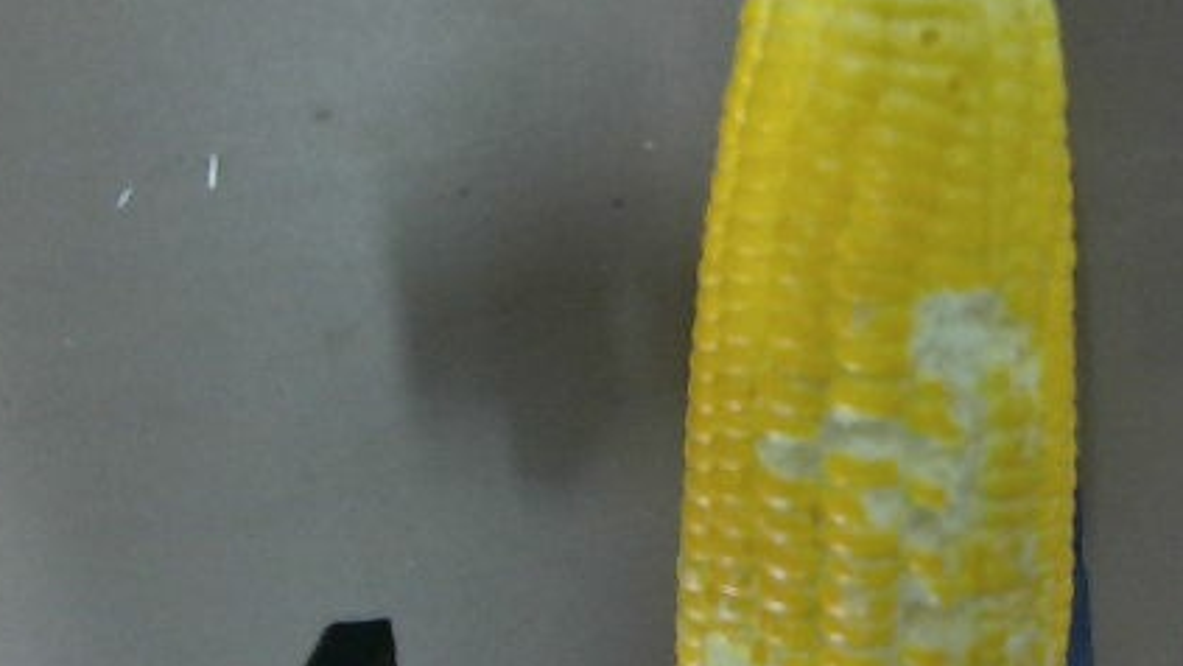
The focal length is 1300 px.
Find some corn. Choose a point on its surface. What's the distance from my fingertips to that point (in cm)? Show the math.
Where the fingertips would meet: pixel (782, 646), depth ~ 16.0 cm
Corn: pixel (876, 510), depth ~ 13.9 cm
Forward = object depth - fingertip depth = 13.9 - 16.0 = -2.1 cm
Right of the fingertips ~ 0.9 cm
Down from the fingertips ~ -2.2 cm
Distance = sqrt(forward**2 + right**2 + down**2) = sqrt((-2.1)**2 + 0.9**2 + (-2.2)**2) = 3.2 cm
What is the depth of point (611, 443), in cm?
19.0
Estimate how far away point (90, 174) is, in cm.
18.1
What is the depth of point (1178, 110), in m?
0.18
